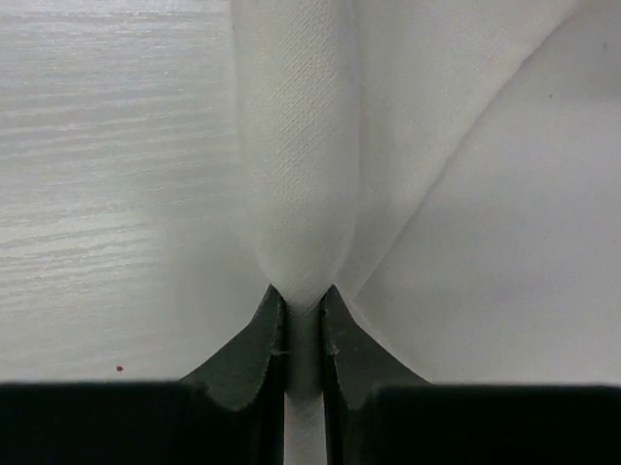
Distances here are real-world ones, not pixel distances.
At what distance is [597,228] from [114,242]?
167 mm

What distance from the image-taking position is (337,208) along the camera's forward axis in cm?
14.0

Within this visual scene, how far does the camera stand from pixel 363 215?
154 mm

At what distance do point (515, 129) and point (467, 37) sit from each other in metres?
0.03

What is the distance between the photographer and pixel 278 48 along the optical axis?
0.13 m

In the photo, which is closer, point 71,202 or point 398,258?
point 71,202

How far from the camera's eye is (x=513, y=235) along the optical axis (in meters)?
0.17

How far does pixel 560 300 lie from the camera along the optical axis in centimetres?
17.8

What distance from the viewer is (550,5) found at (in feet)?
0.50

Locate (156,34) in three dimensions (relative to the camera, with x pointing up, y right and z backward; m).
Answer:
(0.056, -0.043, -0.134)

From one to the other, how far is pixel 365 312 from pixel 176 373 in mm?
65

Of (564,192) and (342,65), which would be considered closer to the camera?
(342,65)

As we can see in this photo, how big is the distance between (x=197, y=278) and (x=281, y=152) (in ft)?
0.16

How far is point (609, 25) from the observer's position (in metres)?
0.16

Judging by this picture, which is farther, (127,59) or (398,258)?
(398,258)

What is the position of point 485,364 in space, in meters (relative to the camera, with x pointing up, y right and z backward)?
(-0.049, 0.065, -0.177)

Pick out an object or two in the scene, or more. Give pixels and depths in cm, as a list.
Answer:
- napkin (295, 121): 13.0 cm

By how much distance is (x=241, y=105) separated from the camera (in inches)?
5.50
